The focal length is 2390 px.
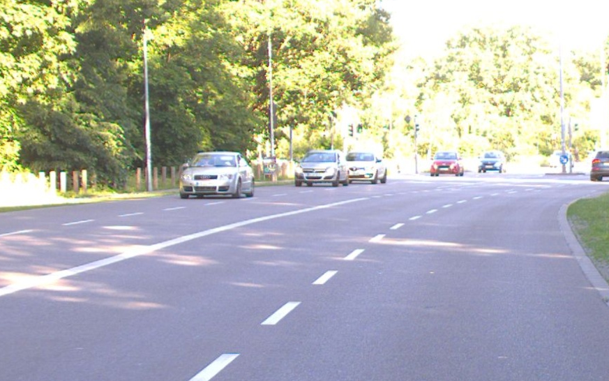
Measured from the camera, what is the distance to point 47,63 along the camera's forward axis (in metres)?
65.0

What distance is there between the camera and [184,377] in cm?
1644

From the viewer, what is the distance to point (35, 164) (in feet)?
251

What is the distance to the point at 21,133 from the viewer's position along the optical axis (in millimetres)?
77556

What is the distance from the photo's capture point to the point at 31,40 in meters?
62.0

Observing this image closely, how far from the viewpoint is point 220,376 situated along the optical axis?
53.8ft
